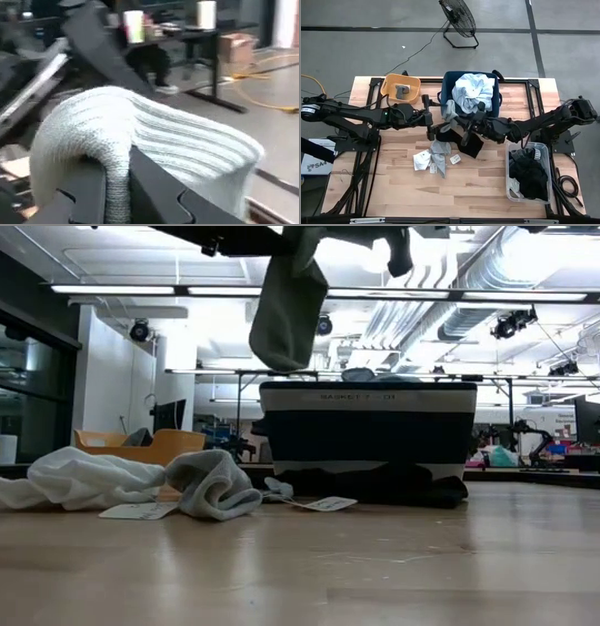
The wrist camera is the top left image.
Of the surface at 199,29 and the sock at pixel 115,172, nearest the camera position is the sock at pixel 115,172.
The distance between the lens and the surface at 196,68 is 465.8 centimeters.
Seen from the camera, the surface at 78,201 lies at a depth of 6.7 centimeters.
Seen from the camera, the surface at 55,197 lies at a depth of 6.8 centimeters.
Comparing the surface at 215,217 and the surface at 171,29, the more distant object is the surface at 171,29.
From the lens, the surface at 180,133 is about 11.4 centimeters away.
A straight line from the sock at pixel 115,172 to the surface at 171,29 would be 292.6 centimeters long.
